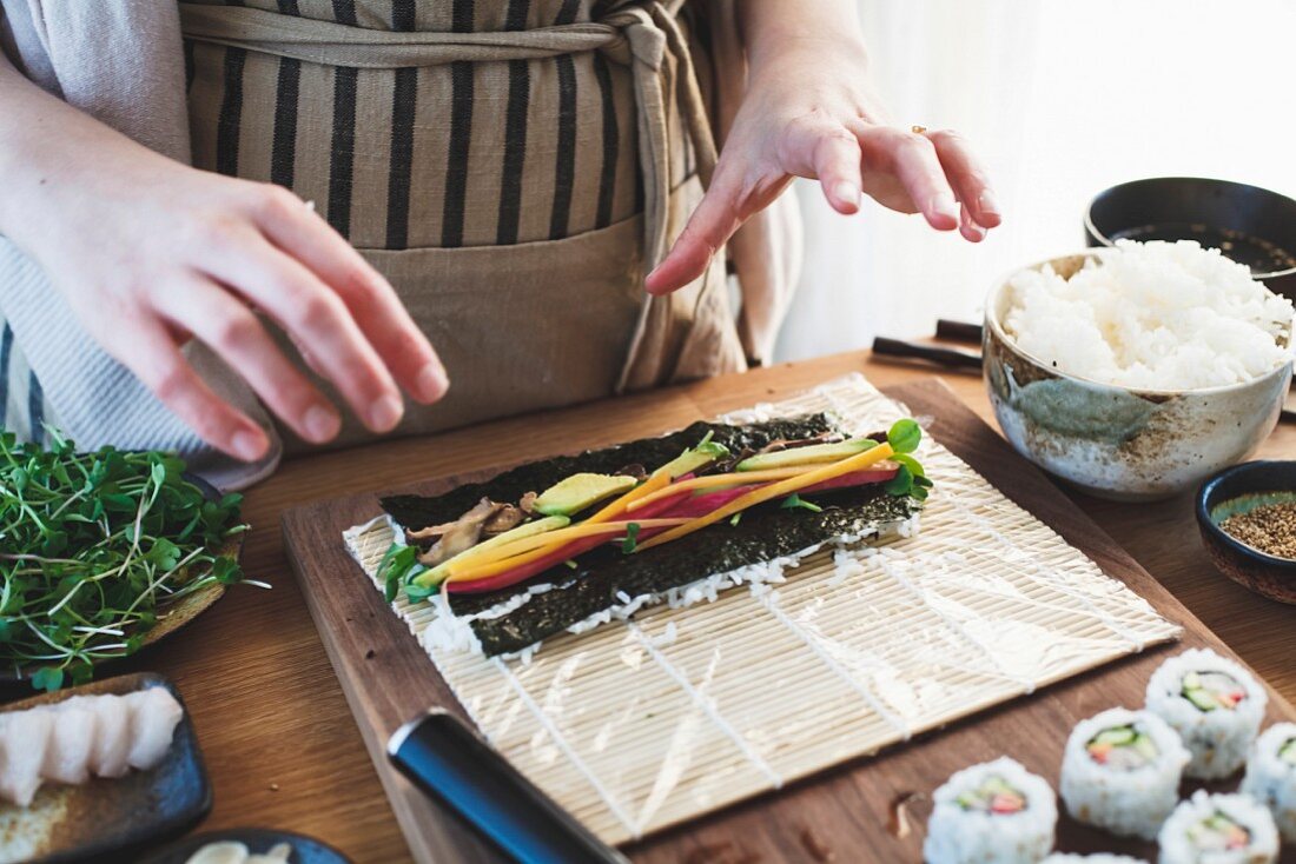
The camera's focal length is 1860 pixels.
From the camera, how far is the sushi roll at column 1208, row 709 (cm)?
The camera is 54.8 centimetres from the sushi roll at column 1208, row 709.
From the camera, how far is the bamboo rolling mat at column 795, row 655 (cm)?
The camera is 59.2 centimetres from the bamboo rolling mat at column 795, row 655.
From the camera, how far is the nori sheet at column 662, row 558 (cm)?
The camera is 62.2 centimetres from the nori sheet at column 662, row 558.
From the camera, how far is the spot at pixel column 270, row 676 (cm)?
The camera is 60.9 centimetres from the spot at pixel column 270, row 676.
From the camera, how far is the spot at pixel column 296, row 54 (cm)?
The camera is 65.8 centimetres from the spot at pixel column 296, row 54.
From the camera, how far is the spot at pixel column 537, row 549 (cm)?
The camera is 61.3 centimetres from the spot at pixel column 537, row 549.
